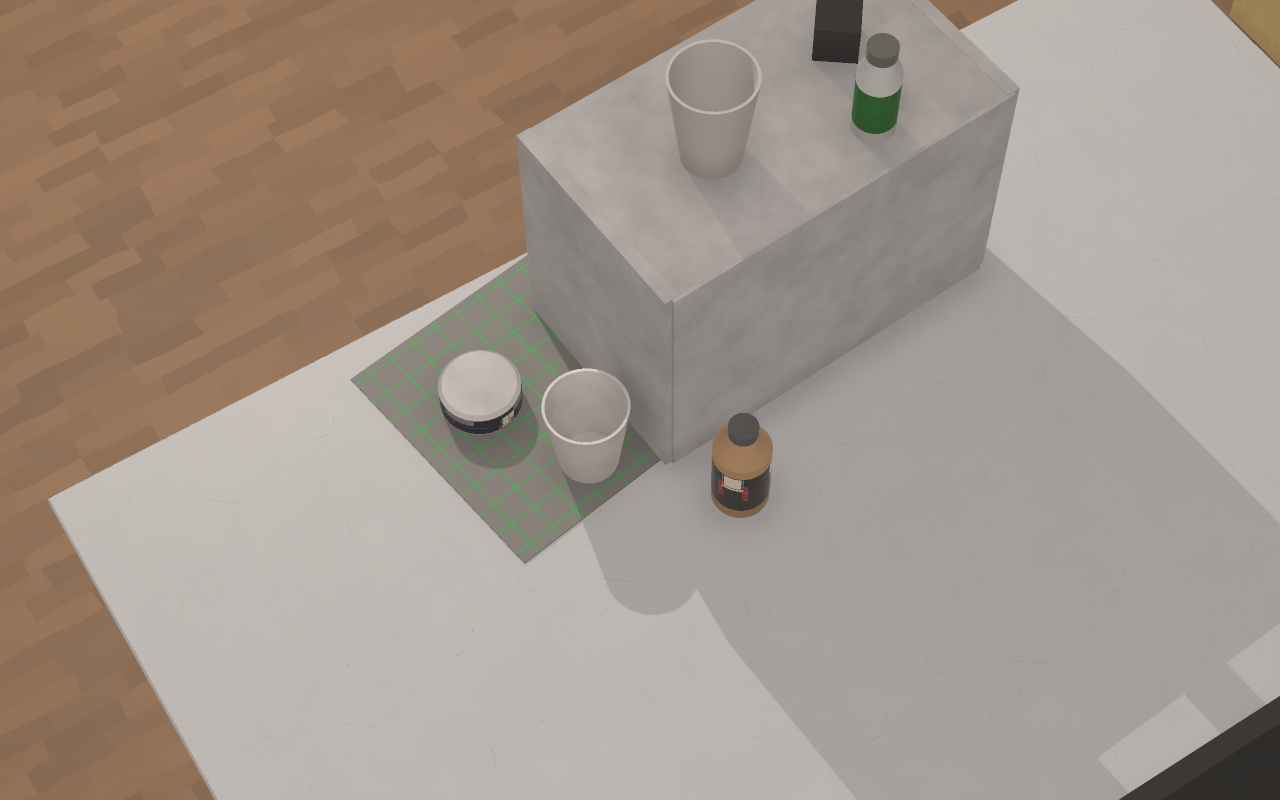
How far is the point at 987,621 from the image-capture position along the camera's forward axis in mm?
2149

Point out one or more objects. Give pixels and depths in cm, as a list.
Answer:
- can (480, 392): 224.8 cm
- cup (712, 89): 205.2 cm

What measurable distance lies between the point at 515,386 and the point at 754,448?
0.897ft

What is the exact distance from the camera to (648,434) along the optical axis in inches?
88.01

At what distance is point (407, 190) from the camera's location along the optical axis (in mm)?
3545

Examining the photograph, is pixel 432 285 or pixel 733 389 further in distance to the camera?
pixel 432 285

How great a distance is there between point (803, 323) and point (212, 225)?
1.577m

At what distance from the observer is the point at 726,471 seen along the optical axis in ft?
7.023

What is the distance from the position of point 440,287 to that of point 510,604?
1.348 m

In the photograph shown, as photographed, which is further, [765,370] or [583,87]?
[583,87]

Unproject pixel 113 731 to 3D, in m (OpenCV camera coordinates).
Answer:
(-0.727, 0.458, 3.067)

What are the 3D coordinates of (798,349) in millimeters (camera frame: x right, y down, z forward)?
(159, -51, 2229)

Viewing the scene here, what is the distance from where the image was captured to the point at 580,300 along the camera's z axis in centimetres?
219.3

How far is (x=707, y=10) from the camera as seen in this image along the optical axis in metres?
3.734

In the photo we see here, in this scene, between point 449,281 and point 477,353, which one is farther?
point 449,281

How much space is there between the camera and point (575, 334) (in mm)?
2265

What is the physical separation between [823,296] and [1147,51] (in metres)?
0.599

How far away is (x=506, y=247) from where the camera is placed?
348.5 cm
